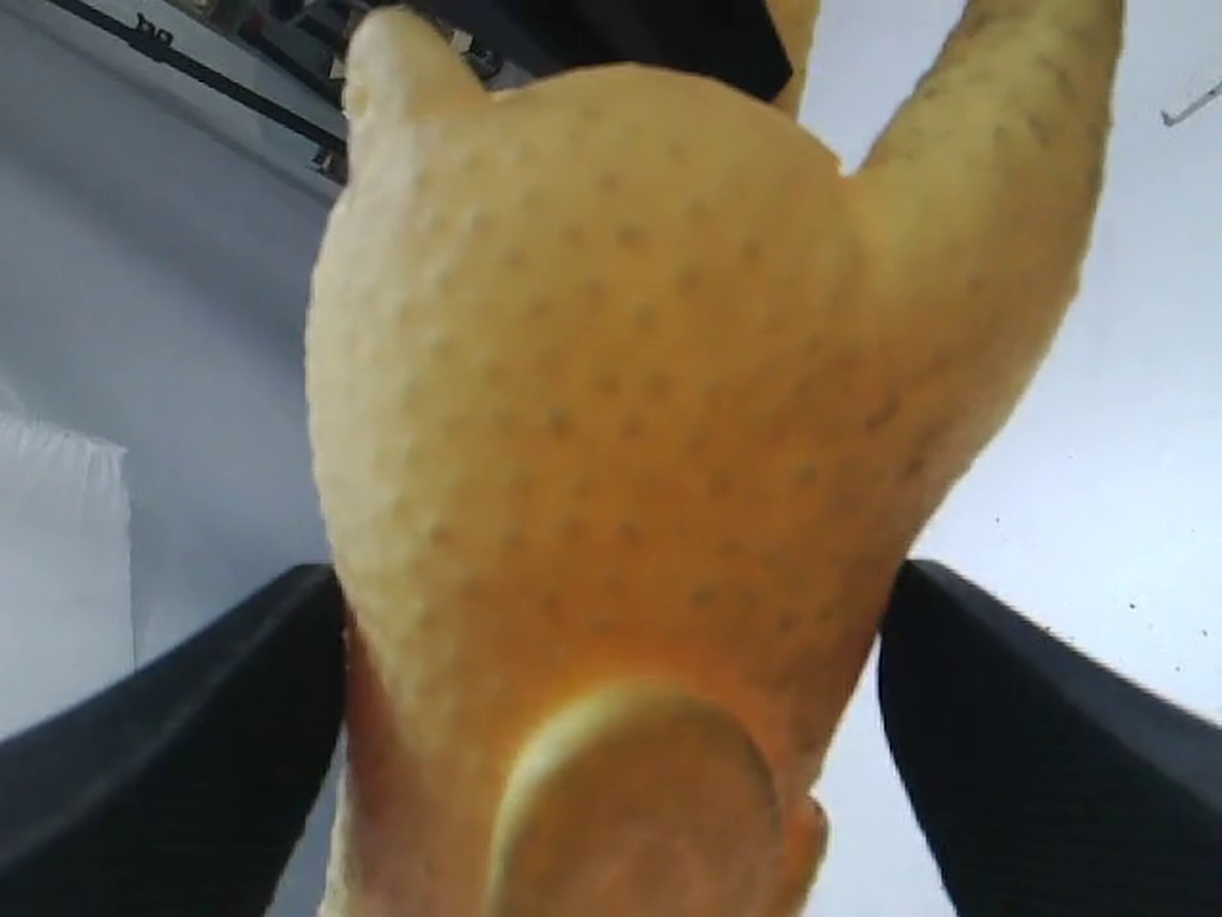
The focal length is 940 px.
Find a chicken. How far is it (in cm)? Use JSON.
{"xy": [655, 377], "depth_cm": 8.4}
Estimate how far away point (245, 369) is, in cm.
81.5
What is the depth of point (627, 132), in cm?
8.3
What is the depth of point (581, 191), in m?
0.082
